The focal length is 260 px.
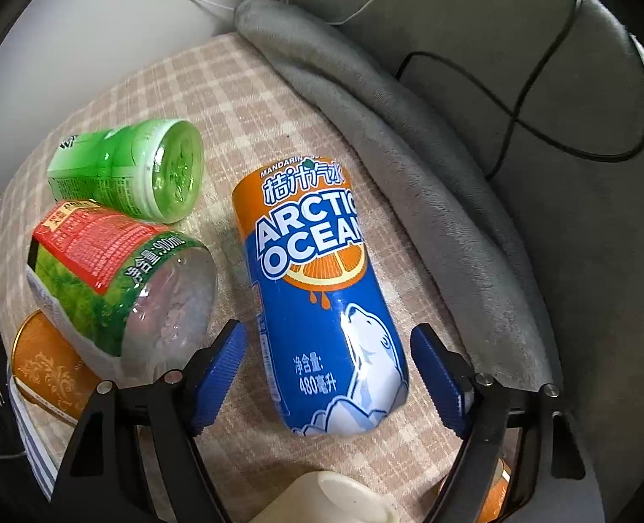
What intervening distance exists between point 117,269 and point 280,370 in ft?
0.236

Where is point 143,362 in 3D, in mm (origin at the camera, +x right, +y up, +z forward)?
(-67, -38, 76)

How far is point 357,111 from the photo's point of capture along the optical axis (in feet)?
0.536

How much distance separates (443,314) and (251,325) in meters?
0.127

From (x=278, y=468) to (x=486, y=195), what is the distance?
0.216 metres

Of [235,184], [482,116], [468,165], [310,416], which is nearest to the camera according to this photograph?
[310,416]

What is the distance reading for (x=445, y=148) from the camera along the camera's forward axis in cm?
13.9

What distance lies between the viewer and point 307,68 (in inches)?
7.07

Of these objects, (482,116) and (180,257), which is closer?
(180,257)

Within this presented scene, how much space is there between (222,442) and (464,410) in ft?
0.466

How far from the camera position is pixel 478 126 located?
0.122 meters

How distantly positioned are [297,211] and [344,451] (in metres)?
0.147

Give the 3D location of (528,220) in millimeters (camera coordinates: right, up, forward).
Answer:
(123, 24, 118)

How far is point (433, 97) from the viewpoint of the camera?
0.458 feet

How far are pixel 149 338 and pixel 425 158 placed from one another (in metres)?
0.174

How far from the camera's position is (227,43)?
0.705ft

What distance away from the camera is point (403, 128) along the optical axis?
0.151 meters

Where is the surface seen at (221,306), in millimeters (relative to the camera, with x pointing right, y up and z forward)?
(-61, -28, 148)

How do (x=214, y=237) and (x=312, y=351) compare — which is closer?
(x=312, y=351)

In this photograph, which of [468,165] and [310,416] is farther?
[468,165]

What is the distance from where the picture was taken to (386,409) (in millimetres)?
89

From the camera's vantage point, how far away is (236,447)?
0.416ft

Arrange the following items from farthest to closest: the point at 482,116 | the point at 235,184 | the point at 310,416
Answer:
the point at 235,184 > the point at 482,116 > the point at 310,416
